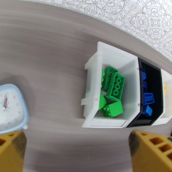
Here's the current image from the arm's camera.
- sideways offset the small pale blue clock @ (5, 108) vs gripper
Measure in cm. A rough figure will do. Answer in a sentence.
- Lining my fingers up with the small pale blue clock @ (5, 108) takes a sideways move of 14 centimetres to the left.
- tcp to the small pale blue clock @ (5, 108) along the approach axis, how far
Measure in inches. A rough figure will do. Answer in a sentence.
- The approach-axis offset between the TCP and the small pale blue clock @ (5, 108) is 4 inches.
